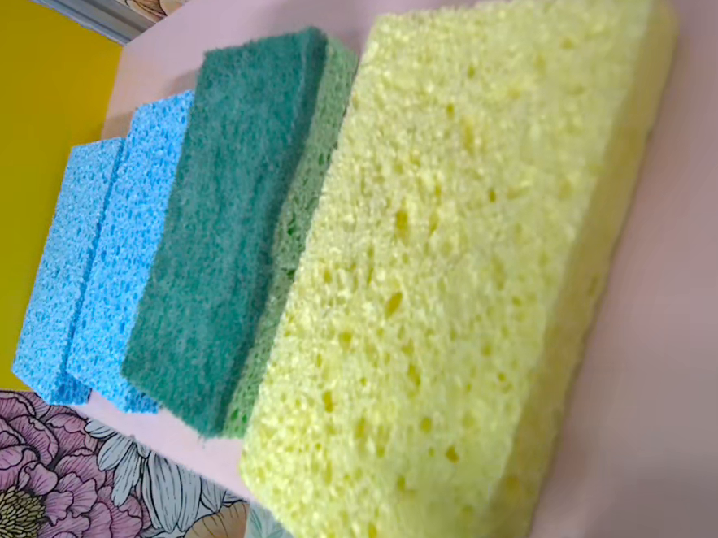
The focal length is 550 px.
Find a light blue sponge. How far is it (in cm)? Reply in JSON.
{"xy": [145, 181], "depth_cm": 23.4}
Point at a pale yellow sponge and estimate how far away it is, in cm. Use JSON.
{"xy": [491, 141], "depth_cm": 11.0}
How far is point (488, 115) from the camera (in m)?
0.11
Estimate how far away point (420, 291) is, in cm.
11.4
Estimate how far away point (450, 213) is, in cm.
11.3
